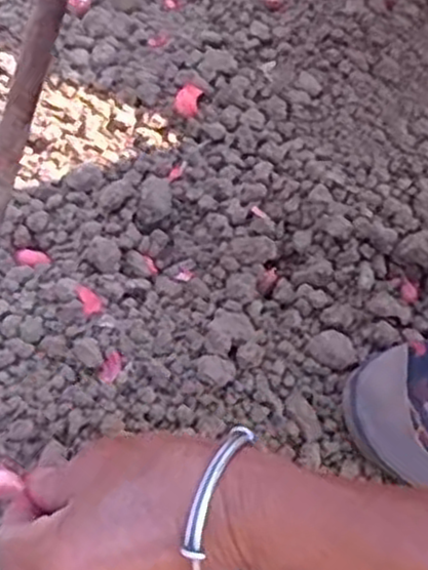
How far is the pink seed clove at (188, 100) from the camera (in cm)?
53.9
